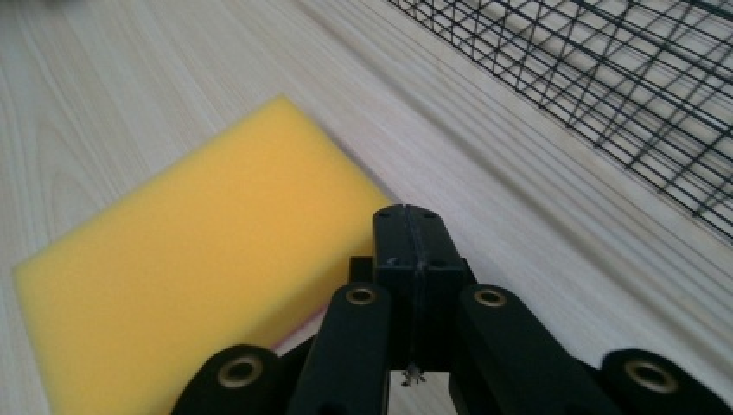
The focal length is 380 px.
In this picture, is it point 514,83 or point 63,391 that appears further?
point 514,83

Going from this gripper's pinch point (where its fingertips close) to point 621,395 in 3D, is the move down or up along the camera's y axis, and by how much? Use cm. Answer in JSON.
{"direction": "down", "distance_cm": 1.9}

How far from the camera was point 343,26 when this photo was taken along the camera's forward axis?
20.0 centimetres

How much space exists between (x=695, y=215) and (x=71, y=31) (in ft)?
1.111

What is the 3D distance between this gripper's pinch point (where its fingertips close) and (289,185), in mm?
39

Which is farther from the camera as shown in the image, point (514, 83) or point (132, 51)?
point (132, 51)

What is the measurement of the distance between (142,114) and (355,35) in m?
0.117

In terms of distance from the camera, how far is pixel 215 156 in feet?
0.444

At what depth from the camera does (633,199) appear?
134 millimetres

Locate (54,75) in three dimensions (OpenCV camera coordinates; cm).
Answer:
(-18.2, -7.7, 21.8)

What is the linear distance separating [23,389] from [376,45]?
0.664 ft

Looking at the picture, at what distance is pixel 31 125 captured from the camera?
20.0cm

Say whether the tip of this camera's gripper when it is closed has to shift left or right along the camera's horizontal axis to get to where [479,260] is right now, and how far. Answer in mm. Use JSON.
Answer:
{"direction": "right", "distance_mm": 31}

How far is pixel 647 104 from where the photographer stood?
5.91 inches

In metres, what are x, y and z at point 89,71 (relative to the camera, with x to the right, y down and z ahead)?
(-0.159, -0.078, 0.215)

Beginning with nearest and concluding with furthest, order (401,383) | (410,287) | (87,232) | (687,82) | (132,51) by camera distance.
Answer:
(410,287), (401,383), (87,232), (687,82), (132,51)

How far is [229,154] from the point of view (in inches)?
5.31

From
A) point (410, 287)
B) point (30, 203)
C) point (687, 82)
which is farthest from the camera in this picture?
point (30, 203)

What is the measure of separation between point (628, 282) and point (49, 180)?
0.814ft

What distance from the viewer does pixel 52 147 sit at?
0.623 ft

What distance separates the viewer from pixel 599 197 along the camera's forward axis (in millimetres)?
136

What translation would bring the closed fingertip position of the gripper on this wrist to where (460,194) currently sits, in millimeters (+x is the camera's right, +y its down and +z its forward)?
(28, -11, 32)

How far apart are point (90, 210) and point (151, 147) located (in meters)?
0.038

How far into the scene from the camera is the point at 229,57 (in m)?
0.202

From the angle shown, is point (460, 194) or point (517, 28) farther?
point (517, 28)

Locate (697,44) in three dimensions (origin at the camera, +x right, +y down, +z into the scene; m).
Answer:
(0.142, -0.070, 0.160)
